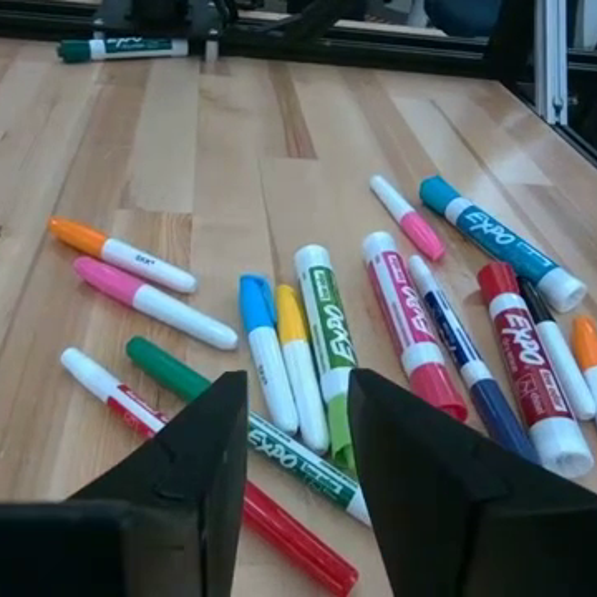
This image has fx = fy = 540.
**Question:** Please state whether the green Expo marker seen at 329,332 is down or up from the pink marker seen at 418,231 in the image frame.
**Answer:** down

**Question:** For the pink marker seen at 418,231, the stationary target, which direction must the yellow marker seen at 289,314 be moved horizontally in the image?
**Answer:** right

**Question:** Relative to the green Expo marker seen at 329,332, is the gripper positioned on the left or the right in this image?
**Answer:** left

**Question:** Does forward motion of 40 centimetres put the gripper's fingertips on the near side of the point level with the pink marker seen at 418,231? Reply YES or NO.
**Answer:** NO

